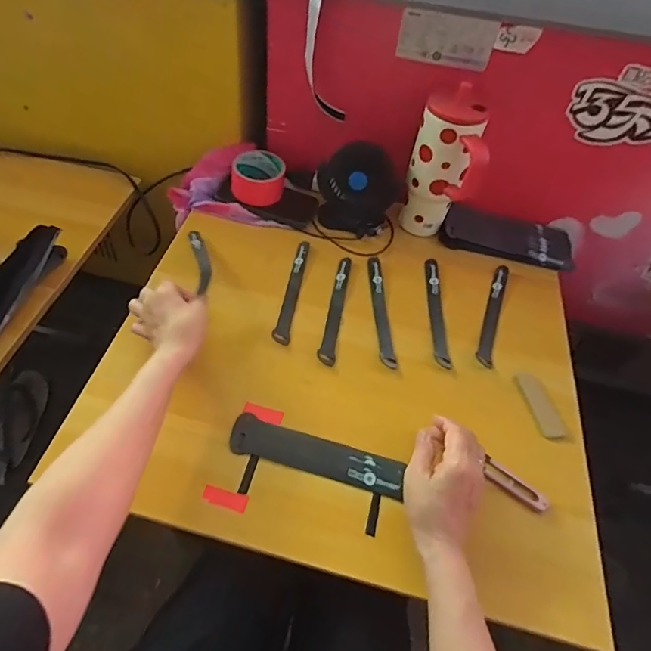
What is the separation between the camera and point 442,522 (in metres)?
0.478

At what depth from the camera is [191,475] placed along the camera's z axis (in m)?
0.523

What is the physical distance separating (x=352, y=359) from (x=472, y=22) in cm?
46.8

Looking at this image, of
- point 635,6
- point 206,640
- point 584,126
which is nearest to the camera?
point 206,640

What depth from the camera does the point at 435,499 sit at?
485mm

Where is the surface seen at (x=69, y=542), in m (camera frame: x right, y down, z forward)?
(-0.197, 0.164, 0.365)

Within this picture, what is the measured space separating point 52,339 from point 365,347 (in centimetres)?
89.4

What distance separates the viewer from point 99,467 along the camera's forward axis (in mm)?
418

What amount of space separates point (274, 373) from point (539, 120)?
1.725 ft

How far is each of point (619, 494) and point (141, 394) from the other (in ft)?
3.505

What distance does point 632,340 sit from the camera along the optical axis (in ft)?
3.577

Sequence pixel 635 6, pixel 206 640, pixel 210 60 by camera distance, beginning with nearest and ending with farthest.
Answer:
pixel 206 640 < pixel 635 6 < pixel 210 60

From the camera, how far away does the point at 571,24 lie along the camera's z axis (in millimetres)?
596

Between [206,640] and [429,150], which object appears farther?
[429,150]

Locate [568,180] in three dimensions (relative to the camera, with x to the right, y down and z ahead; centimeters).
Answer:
(37.9, -23.2, 77.4)

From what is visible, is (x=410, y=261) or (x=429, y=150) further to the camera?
(x=410, y=261)

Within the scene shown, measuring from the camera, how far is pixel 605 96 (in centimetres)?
65.8

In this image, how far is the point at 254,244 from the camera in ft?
2.466

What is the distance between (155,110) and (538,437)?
117.0 centimetres

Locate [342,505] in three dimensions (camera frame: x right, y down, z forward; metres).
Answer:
(0.016, 0.191, 0.534)

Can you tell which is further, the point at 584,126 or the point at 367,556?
the point at 584,126

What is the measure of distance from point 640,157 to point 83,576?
0.845 m

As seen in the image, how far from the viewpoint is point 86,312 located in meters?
1.190
